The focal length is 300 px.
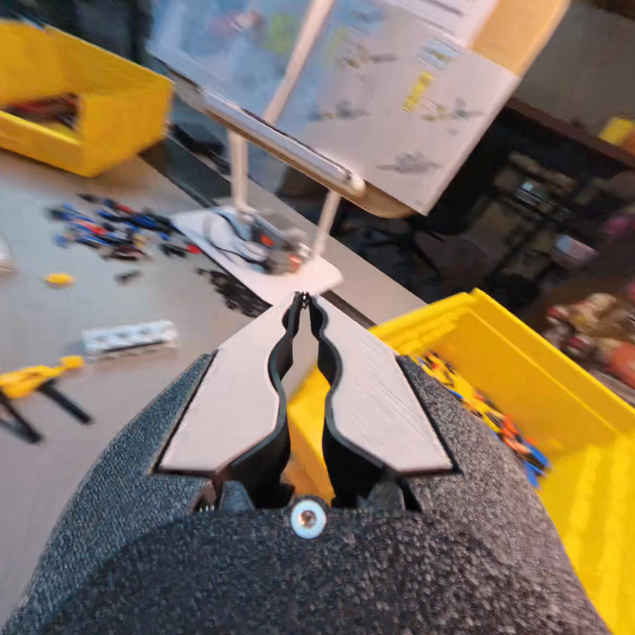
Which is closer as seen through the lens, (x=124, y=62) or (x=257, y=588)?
(x=257, y=588)

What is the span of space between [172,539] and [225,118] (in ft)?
1.28

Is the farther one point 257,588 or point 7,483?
point 7,483

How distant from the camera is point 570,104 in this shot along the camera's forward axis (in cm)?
292.8

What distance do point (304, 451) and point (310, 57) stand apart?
13.83 inches

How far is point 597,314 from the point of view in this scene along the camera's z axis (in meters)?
0.35

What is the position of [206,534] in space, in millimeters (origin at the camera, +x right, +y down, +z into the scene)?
(-19, 36, 48)

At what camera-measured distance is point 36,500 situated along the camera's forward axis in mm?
165

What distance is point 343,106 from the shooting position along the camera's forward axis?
291mm

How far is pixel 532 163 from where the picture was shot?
146.78 inches

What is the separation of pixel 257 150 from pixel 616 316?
312.6 centimetres

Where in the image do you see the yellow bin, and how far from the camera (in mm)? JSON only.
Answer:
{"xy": [529, 388], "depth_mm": 354}

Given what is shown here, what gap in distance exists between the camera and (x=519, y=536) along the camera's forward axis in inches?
2.09

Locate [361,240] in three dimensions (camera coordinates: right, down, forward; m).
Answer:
(0.321, -0.571, 2.289)

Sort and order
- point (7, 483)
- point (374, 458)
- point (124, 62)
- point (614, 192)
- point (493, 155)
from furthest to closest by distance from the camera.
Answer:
point (614, 192) → point (493, 155) → point (124, 62) → point (7, 483) → point (374, 458)

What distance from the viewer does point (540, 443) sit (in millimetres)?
355

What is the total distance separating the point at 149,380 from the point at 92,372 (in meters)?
0.04

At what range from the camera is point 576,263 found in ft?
4.32
